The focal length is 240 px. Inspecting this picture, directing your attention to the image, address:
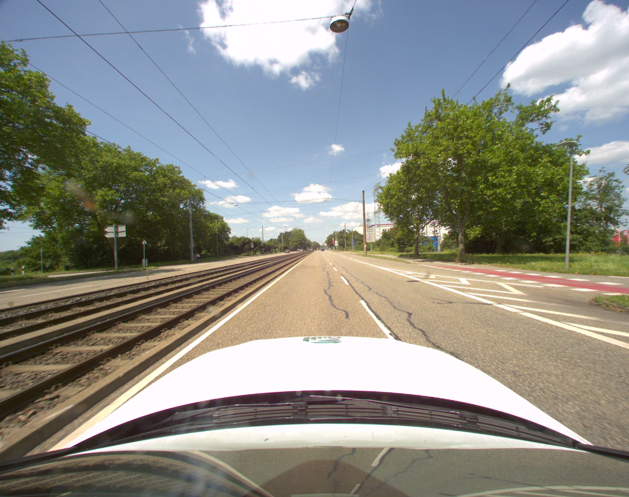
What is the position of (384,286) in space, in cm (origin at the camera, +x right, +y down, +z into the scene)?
(257, 151, 918)

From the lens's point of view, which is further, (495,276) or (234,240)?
(234,240)

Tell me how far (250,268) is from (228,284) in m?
10.1

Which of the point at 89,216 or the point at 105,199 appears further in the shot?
the point at 89,216

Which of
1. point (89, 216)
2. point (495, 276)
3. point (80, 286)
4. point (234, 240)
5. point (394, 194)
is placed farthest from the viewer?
point (234, 240)

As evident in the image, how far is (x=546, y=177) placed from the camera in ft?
50.6

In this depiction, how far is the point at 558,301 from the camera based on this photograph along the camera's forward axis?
20.8 feet

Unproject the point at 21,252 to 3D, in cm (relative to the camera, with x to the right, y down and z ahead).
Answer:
(-4949, 87, 3918)

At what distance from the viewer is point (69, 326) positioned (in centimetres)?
517

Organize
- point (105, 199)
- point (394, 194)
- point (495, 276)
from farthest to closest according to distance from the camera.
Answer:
1. point (105, 199)
2. point (394, 194)
3. point (495, 276)

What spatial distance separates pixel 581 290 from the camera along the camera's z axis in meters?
7.39

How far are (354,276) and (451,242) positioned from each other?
32.6 m

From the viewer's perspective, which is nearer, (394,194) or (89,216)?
(394,194)

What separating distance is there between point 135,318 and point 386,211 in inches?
1017

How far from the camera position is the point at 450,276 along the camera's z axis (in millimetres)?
11562

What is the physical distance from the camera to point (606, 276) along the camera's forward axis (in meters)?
10.2

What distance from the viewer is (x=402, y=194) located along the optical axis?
20.6 meters

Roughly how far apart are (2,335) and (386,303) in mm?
8356

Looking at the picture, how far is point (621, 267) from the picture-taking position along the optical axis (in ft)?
37.8

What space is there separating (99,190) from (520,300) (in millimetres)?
43832

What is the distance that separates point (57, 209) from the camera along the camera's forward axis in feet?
92.8

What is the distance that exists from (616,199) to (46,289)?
49400 mm

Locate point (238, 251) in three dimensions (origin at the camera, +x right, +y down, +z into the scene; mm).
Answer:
(-23708, 1286, 69256)
